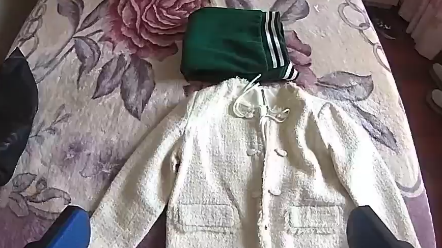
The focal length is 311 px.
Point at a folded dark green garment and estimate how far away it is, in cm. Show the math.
Pixel: (235, 46)
Edges: (183, 46), (286, 46)
Size in pixels = 286 − 183 = 103 px
Actual size ≈ 31.4 cm
Depth = focal length × actual size / size in pixels = 311 × 31.4 / 103 = 94.8 cm
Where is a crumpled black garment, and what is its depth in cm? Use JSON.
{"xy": [3, 121], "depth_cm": 79.2}
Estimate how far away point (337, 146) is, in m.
0.789
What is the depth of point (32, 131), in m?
0.868
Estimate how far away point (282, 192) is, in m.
0.744
